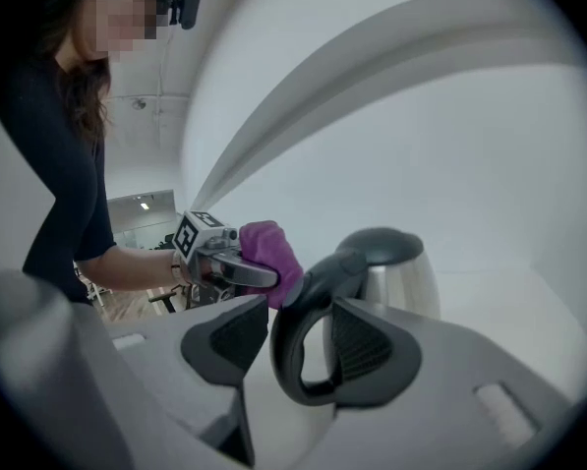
Can you see the cloth? True or false?
True
How far back from the lens is the surface at <293, 173>?
64 centimetres
Which one is farther, camera-wise: the surface at <165, 155> or the surface at <404, 146>?
The surface at <165, 155>
